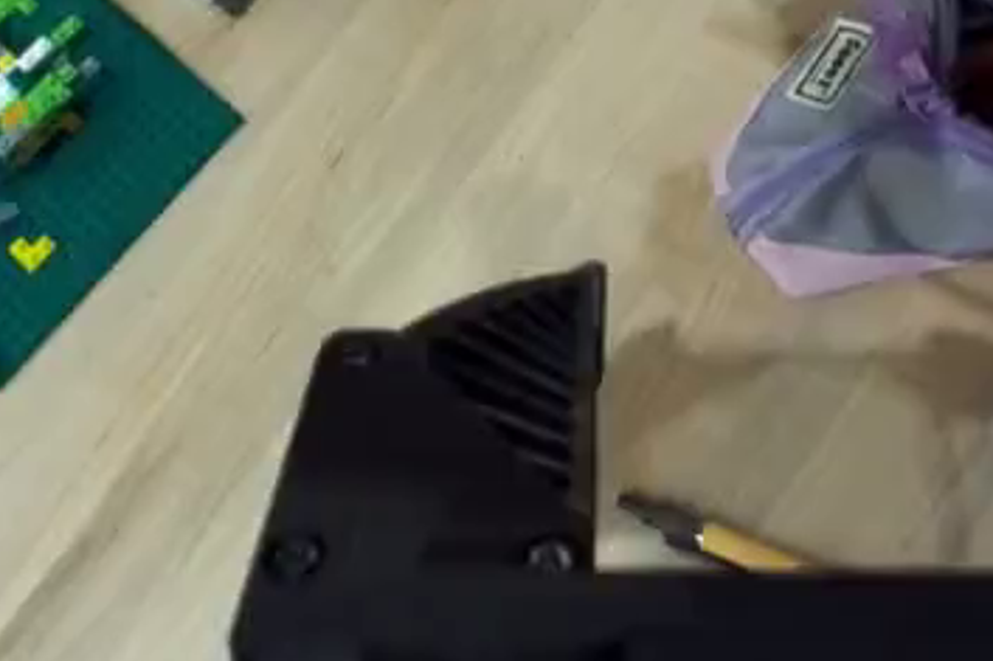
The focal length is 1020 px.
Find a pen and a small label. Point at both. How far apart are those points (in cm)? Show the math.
Pen: at (690, 530), depth ≈ 39.6 cm
Small label: at (828, 74), depth ≈ 36.8 cm
Difference across the image ≈ 17.9 cm
Depth difference = 39.6 - 36.8 = 2.8 cm
Total distance = √(difference across the image² + depth difference²) = √(17.9² + 2.8²) = 18.1 cm
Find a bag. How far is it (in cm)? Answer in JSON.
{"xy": [873, 189], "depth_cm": 35.8}
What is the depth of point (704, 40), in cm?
44.5
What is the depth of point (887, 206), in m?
0.365
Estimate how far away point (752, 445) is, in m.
0.405
